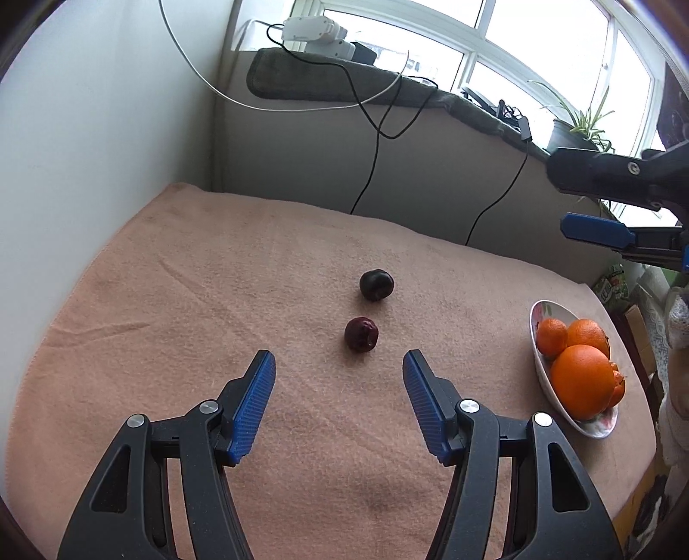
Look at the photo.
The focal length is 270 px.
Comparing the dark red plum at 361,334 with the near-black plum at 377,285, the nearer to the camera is the dark red plum.
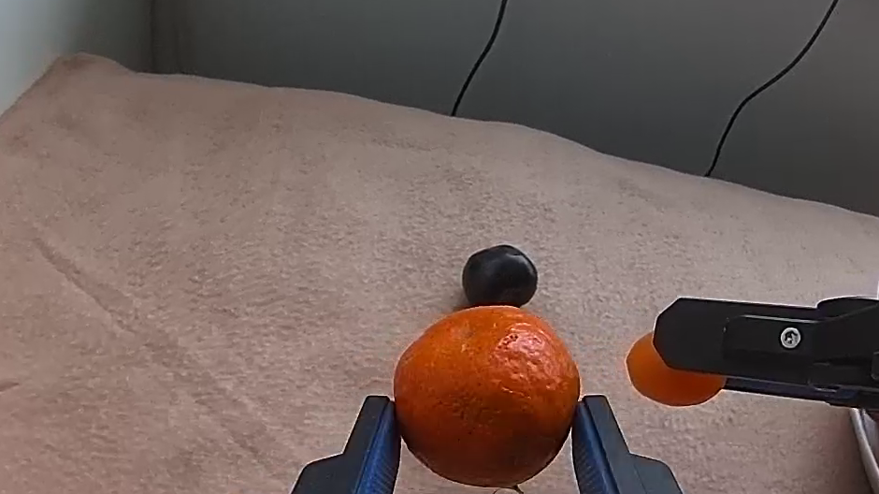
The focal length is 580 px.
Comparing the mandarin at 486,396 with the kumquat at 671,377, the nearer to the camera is the mandarin.
